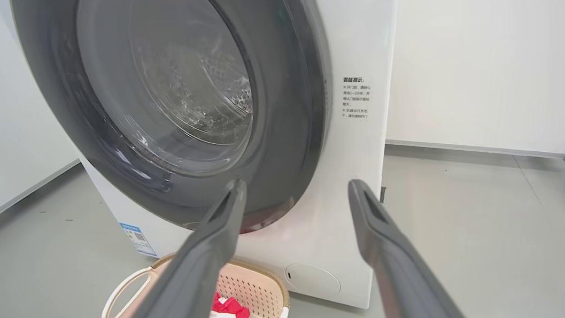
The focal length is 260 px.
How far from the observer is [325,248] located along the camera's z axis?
42.0cm

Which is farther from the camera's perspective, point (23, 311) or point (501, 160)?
point (501, 160)

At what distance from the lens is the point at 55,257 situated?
72.5 centimetres

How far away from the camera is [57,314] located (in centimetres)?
57.4

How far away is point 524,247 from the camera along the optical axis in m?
0.586

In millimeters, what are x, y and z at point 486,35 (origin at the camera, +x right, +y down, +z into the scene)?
(529, -320, 662)

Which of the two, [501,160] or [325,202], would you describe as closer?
[325,202]

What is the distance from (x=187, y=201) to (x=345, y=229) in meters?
0.245

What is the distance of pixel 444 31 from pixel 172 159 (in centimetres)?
75.0

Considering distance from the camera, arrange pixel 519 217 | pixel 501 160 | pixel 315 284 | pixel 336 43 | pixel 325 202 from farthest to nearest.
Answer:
pixel 501 160, pixel 519 217, pixel 315 284, pixel 325 202, pixel 336 43

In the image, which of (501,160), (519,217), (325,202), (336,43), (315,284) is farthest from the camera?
(501,160)

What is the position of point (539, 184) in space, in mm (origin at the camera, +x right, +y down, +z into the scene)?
(771, 77, 753)

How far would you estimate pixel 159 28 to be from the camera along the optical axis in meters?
0.356

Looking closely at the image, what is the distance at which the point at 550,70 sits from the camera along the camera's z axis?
2.134 feet

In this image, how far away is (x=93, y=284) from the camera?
2.081 feet

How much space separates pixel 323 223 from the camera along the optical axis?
389 mm

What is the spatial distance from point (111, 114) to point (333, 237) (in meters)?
0.411

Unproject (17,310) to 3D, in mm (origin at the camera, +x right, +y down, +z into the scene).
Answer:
(-628, 359, 589)

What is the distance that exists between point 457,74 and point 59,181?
151.6 cm

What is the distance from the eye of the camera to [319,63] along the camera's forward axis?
0.228 metres

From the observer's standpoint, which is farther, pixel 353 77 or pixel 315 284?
pixel 315 284

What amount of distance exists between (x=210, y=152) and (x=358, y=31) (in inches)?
11.31

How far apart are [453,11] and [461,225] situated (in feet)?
1.812
